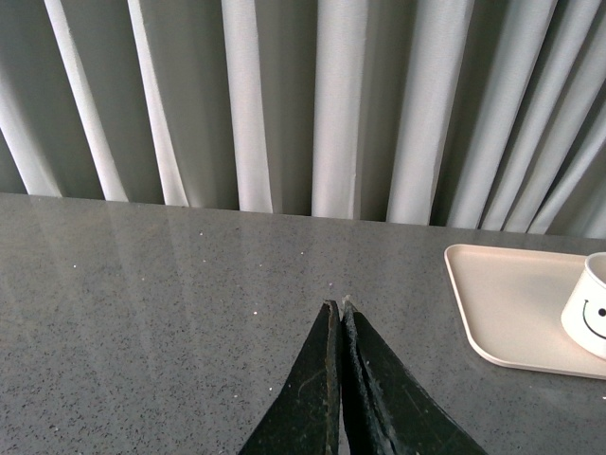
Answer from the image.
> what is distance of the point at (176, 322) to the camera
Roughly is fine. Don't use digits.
forty-four centimetres
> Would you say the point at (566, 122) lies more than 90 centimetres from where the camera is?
no
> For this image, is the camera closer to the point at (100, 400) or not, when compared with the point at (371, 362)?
no
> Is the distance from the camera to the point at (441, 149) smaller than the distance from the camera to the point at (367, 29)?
no
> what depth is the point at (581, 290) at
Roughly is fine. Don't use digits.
forty centimetres
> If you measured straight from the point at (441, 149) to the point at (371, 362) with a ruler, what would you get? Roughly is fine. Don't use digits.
fifty-five centimetres
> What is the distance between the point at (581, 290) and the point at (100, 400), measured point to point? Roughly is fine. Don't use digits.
fifty centimetres
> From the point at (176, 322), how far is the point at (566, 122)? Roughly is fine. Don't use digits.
fifty-seven centimetres
